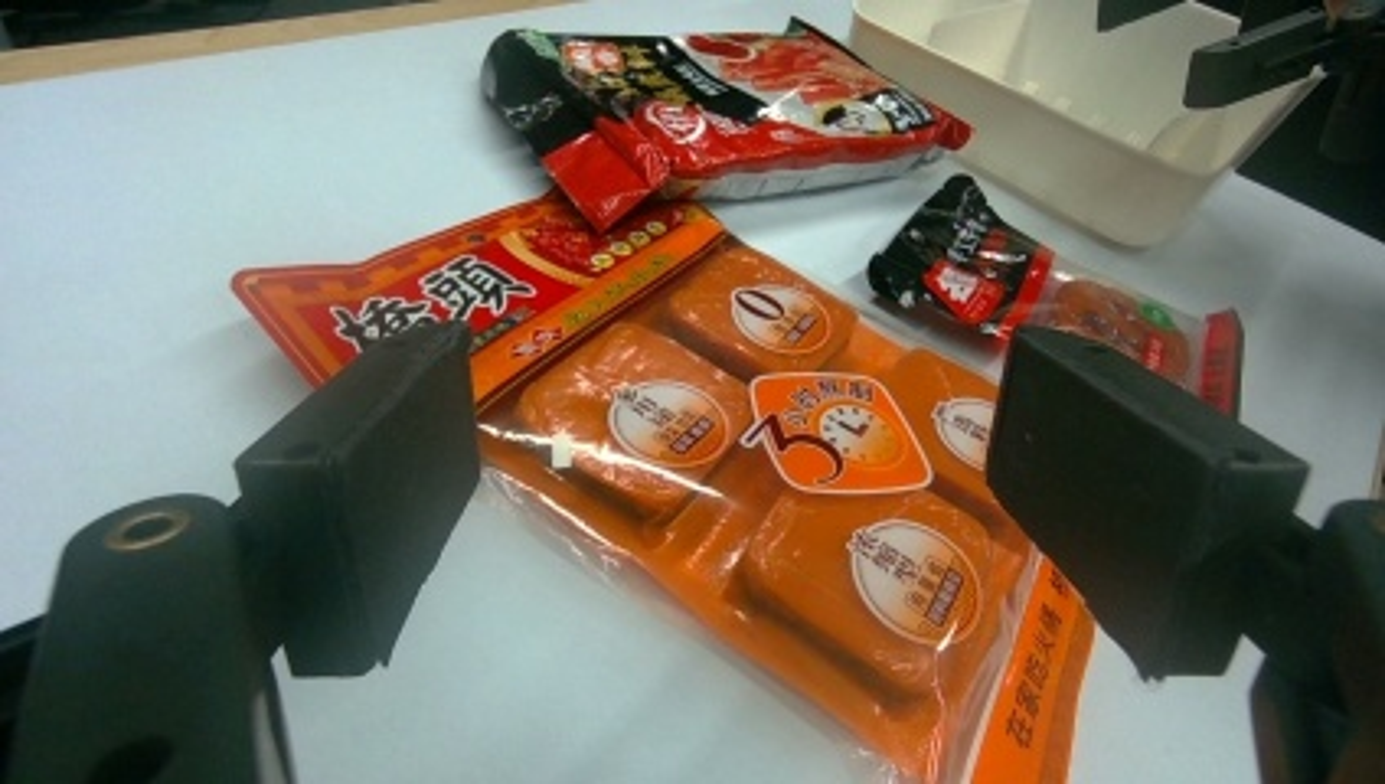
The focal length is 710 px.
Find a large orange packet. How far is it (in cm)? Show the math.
Position in the image: (743, 449)
Edges: (555, 299), (1078, 685)
Size in the image = sqrt((1078 - 555)^2 + (685 - 299)^2) = 650 px
Real size: about 19.8 cm
Depth = focal length * real size / size in the image = 710 * 19.8 / 650 = 21.6 cm
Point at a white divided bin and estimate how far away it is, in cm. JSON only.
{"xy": [1059, 158], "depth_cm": 37.5}
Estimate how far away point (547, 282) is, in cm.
25.7
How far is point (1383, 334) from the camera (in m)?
0.375
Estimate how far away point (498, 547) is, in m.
0.191
